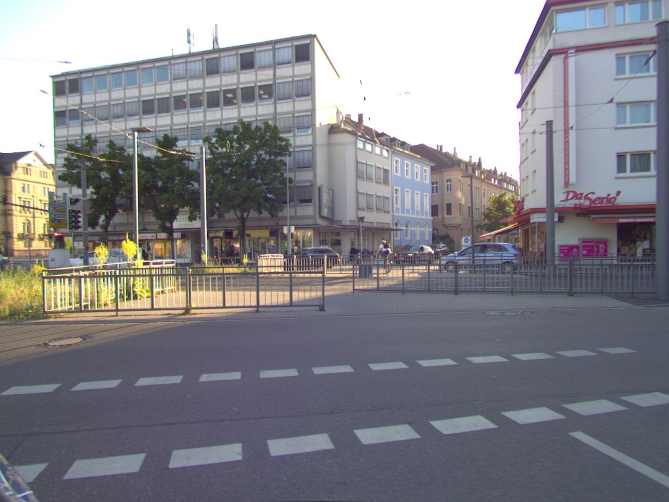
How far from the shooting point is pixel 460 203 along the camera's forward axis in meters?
65.1

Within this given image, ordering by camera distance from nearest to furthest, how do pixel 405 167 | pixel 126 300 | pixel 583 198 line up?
pixel 126 300 < pixel 583 198 < pixel 405 167

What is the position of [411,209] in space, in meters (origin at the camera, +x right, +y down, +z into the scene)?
(9.62, -5.06, 52.87)

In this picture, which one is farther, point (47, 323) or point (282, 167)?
point (282, 167)

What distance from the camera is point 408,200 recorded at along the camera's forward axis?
172 feet

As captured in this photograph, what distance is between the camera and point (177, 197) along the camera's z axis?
32979 millimetres

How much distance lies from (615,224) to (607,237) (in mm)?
830

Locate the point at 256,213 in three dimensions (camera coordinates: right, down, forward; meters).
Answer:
(-6.03, -2.82, 32.10)

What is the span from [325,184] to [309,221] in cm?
486

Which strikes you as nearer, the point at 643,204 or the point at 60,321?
the point at 60,321

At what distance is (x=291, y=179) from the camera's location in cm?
3746

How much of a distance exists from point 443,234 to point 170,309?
60.9 meters

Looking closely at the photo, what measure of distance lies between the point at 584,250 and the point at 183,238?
36257 mm

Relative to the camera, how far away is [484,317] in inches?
308

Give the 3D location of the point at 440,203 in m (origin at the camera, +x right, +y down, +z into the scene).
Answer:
(16.55, -7.16, 66.00)

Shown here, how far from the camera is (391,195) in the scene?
4870 cm

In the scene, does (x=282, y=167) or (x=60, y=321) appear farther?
(x=282, y=167)

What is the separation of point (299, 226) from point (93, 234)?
905 inches

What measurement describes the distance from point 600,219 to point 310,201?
22363mm

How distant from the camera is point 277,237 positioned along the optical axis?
3775cm

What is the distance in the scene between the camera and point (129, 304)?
371 inches

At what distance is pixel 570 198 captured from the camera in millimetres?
25696

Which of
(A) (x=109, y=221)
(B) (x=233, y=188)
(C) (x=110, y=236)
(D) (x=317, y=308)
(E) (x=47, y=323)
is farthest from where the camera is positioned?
(C) (x=110, y=236)
